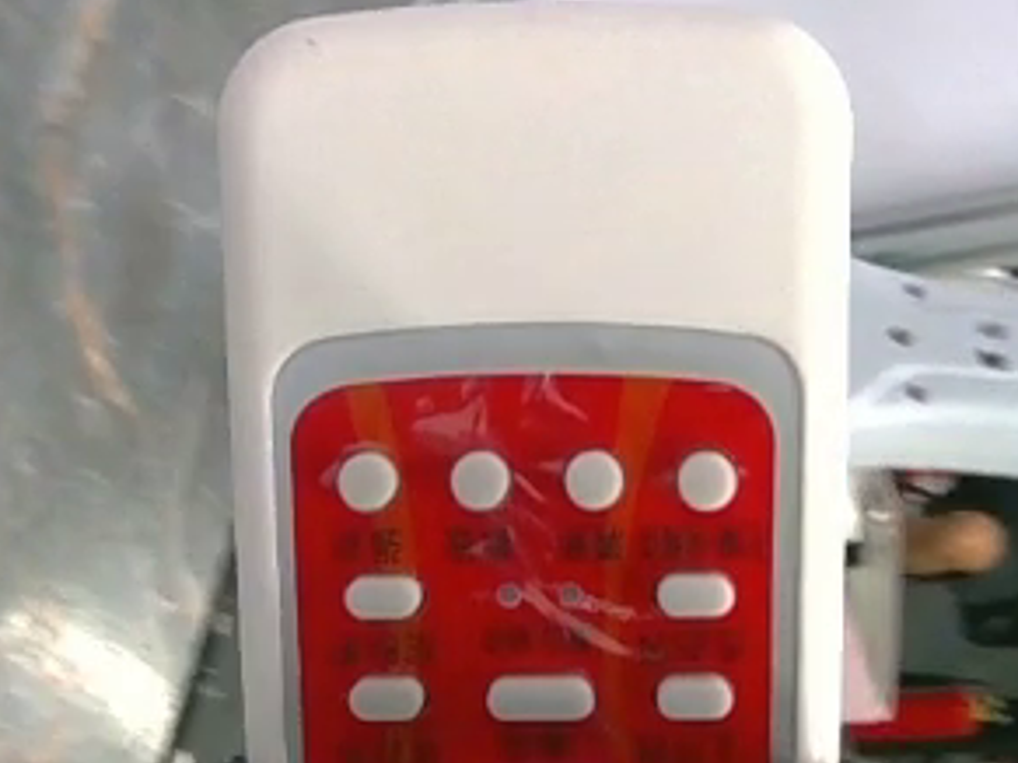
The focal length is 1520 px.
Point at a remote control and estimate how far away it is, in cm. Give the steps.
Location: (536, 180)
Edge pixels: (246, 712), (837, 712)
Apparent span = 837 − 246 = 591 px
Physical span ≈ 5.1 cm
Distance = focal length × physical span / apparent span = 1520 × 5.1 / 591 = 13.1 cm
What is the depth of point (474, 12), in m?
0.121
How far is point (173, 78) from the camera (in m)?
0.449
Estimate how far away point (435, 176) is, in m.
0.124
